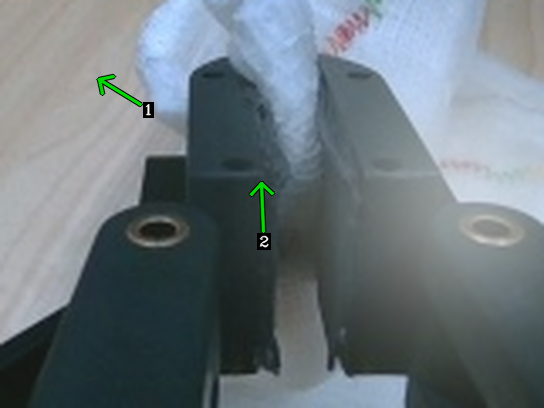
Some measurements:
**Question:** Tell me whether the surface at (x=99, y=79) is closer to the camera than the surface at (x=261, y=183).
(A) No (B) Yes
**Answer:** (A) No

